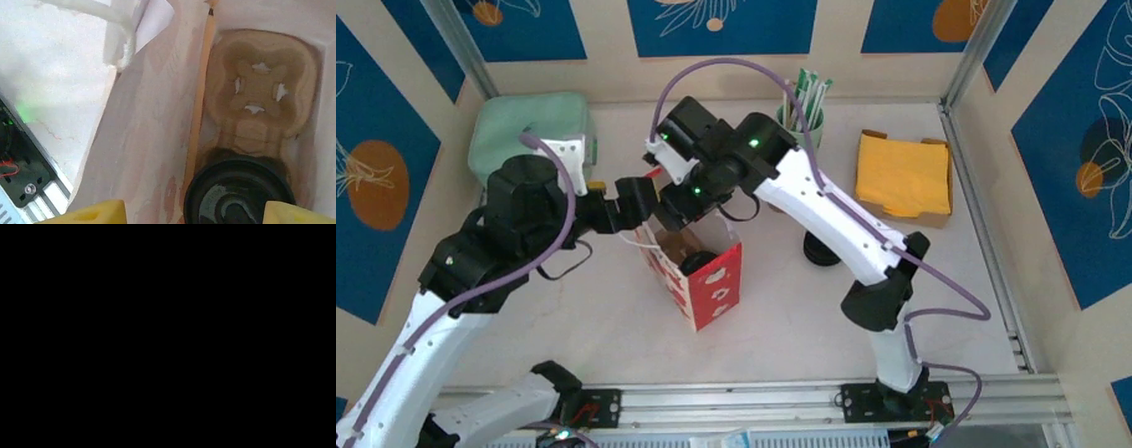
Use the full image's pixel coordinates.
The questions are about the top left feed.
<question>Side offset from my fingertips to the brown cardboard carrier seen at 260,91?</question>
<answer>0.075 metres to the right</answer>
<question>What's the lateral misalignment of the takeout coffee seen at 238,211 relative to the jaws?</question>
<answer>0.034 metres to the right</answer>
